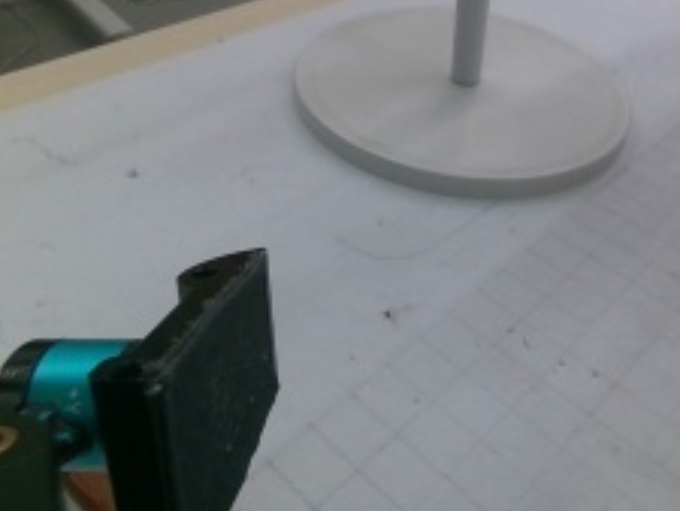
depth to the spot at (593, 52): 46.4cm
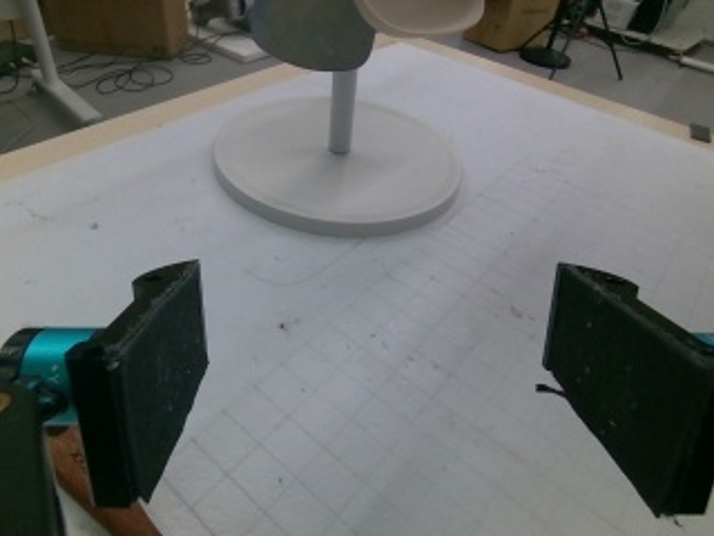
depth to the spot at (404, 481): 22.0cm
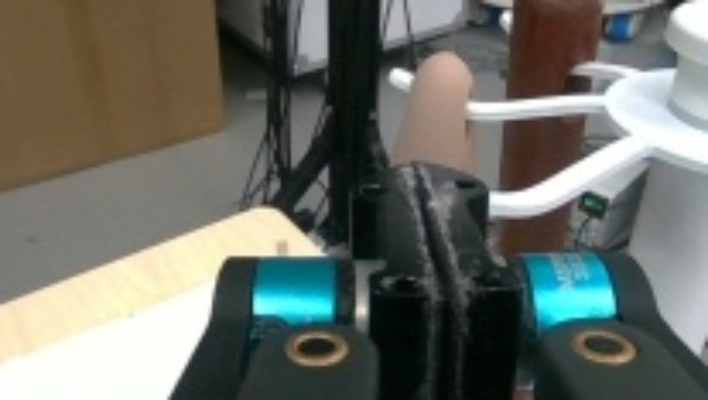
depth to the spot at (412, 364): 8.2cm
